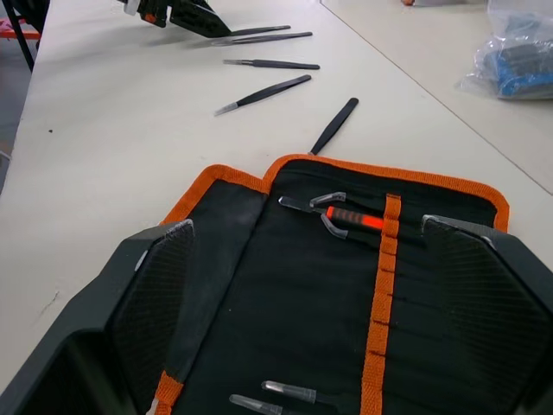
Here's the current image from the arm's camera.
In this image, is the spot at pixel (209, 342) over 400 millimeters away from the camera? No
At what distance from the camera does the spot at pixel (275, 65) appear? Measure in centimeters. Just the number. 37.8
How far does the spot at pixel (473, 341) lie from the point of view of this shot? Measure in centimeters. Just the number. 7.7
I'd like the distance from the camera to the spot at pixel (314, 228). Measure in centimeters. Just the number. 22.7
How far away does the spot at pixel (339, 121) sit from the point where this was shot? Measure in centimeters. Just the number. 30.6
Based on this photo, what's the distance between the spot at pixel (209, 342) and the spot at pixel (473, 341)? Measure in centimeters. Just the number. 13.5
